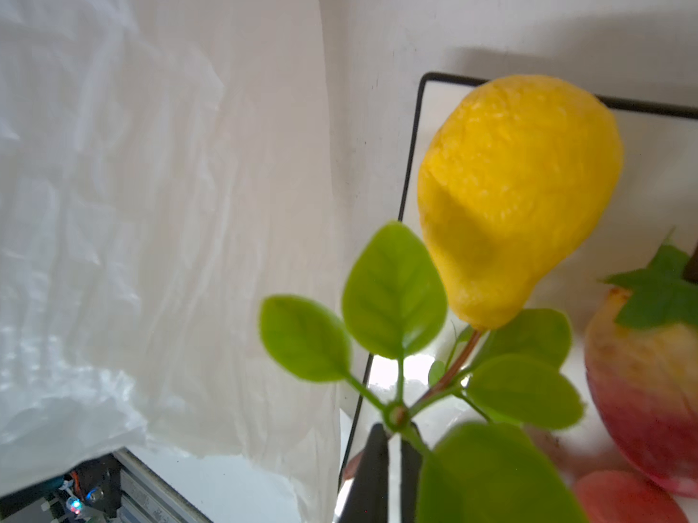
At what distance from the camera does the spot at pixel column 436, row 225 appear? Use a full sentence.
Seen from the camera, the spot at pixel column 436, row 225 lies at a depth of 3.9 inches.
What's the distance from my viewpoint to the spot at pixel column 665, row 16? Use a full sentence.
The camera is separated from the spot at pixel column 665, row 16 by 3.7 inches.
I need to know which of the spot at pixel column 697, row 459 and the spot at pixel column 397, row 183 is farther from the camera. Use a full sentence.
Of the spot at pixel column 697, row 459 and the spot at pixel column 397, row 183, the one sitting further away is the spot at pixel column 397, row 183.
Compute the depth of the spot at pixel column 547, row 120 in camera coordinates. Use a full sentence.
From the lens, the spot at pixel column 547, row 120 is about 3.1 inches away.
What is the depth value of the spot at pixel column 641, row 358? Use a full sentence.
The distance between the lens and the spot at pixel column 641, row 358 is 3.0 inches.
For this image, determine the depth of the spot at pixel column 505, row 144. Use a full sentence.
The distance between the lens and the spot at pixel column 505, row 144 is 3.2 inches.
how far between the spot at pixel column 641, row 358 and the spot at pixel column 697, row 459
Use a full sentence.
The spot at pixel column 641, row 358 and the spot at pixel column 697, row 459 sit about 1.0 inches from each other.
